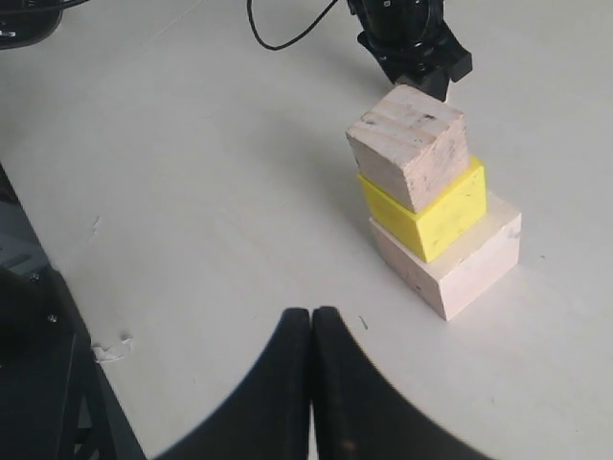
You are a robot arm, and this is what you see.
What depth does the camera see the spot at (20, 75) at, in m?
0.923
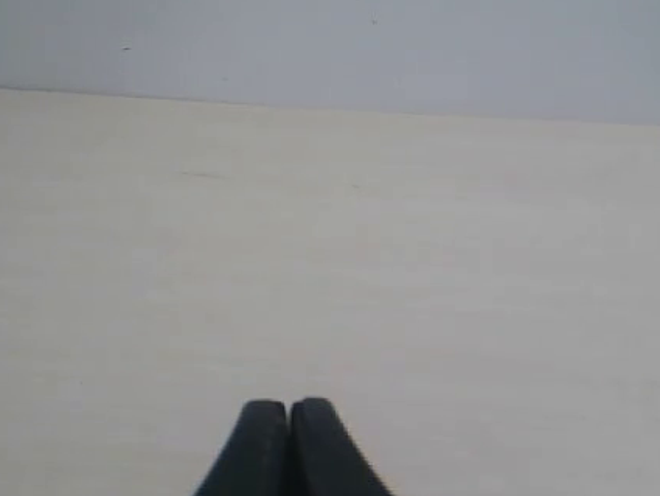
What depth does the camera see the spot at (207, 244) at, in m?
0.486
